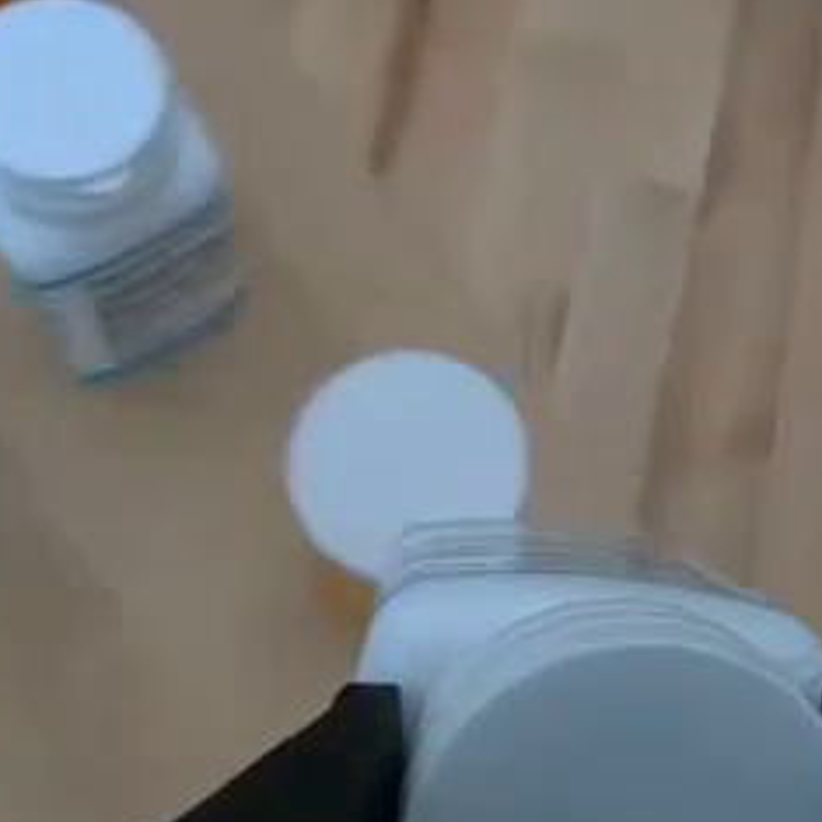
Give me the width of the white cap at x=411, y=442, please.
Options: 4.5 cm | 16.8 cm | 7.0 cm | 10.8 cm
4.5 cm

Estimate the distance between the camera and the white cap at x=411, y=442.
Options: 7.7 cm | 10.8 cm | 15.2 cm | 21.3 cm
21.3 cm

